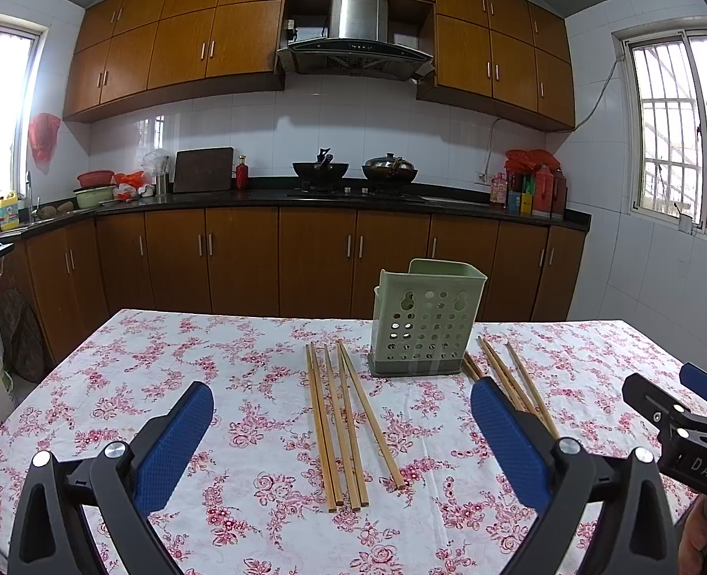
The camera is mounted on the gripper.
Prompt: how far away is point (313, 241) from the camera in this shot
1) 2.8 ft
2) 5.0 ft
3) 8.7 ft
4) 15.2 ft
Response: 2) 5.0 ft

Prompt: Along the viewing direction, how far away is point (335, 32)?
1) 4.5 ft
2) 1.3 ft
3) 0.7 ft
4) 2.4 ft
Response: 1) 4.5 ft

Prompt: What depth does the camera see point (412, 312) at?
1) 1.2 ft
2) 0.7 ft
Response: 1) 1.2 ft

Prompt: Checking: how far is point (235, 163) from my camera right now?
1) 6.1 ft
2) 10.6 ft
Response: 1) 6.1 ft

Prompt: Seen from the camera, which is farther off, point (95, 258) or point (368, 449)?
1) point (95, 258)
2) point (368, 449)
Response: 1) point (95, 258)

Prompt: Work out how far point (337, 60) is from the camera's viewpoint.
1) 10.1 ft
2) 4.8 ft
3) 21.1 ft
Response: 2) 4.8 ft

